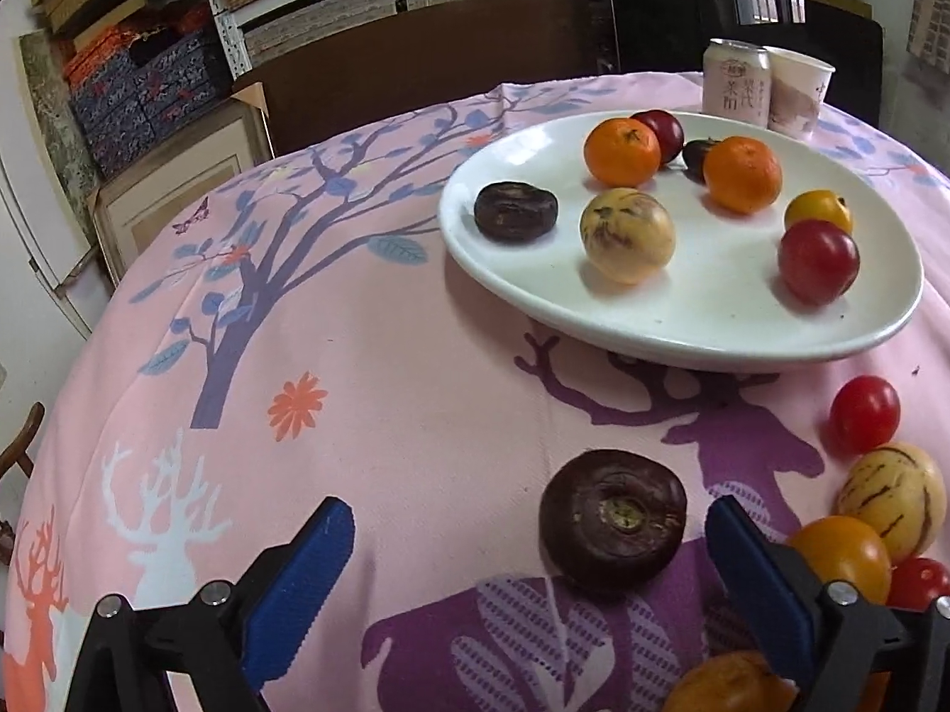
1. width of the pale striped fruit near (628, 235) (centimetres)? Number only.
4.0
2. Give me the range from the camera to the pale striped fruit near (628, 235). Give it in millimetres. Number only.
160
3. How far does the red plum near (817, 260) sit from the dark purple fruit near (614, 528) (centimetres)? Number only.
13.4
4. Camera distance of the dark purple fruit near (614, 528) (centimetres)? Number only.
10.7
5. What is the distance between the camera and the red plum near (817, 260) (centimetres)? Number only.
14.4
